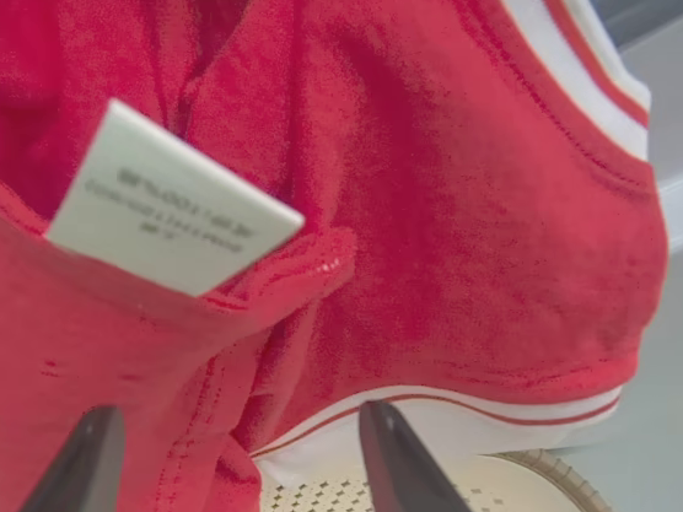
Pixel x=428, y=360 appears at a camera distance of 0.147 metres.
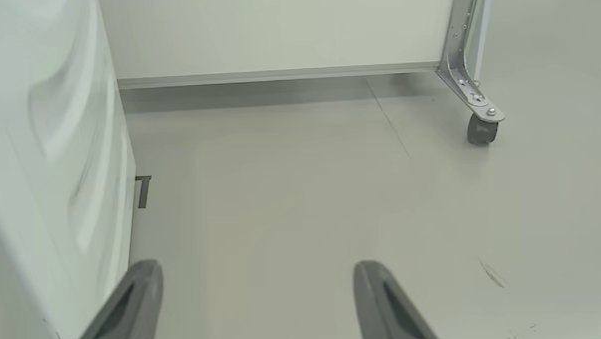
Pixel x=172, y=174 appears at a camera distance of 0.773 metres.
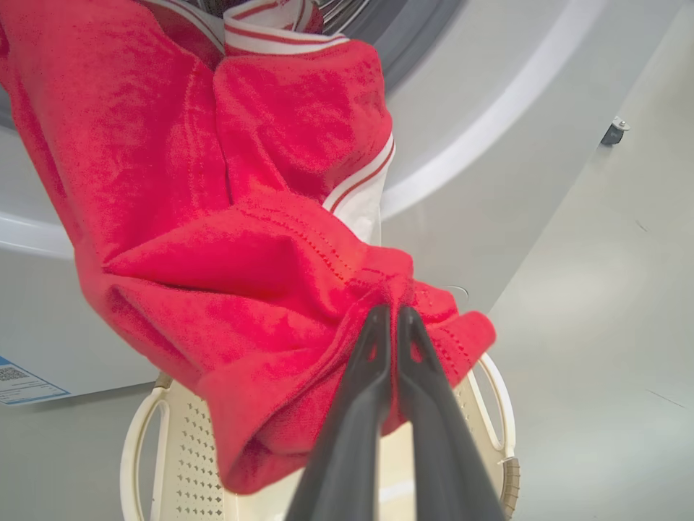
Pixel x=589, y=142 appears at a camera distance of 0.250 metres.
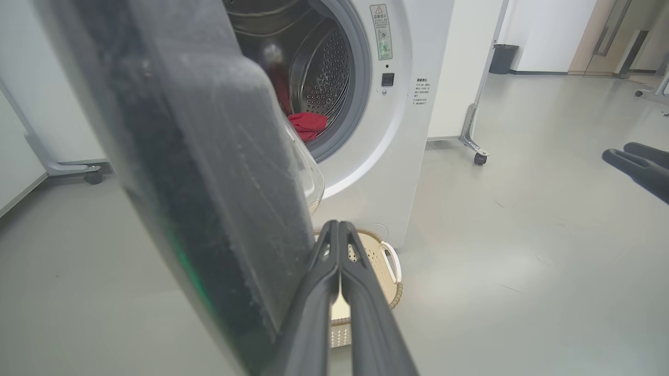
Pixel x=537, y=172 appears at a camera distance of 1.092 metres.
